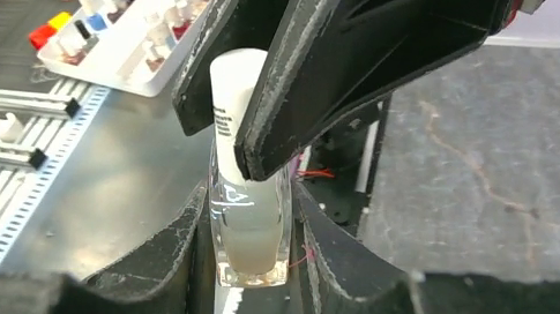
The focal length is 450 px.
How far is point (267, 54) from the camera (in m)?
0.091
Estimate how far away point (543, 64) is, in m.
0.642
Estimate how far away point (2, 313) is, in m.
0.037
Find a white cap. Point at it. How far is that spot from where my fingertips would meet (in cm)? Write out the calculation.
Where the fingertips would meet: pixel (254, 193), depth ≈ 14.9 cm
White cap: pixel (237, 68), depth ≈ 9.4 cm
Forward = object depth − fingertip depth = 9.4 − 14.9 = -5.5 cm
Right of the fingertips ≈ -0.3 cm
Down from the fingertips ≈ -3.4 cm
Total distance = √(forward² + right² + down²) = √((-5.5)² + (-0.3)² + (-3.4)²) = 6.5 cm
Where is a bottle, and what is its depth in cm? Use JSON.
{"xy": [251, 210], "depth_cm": 10.9}
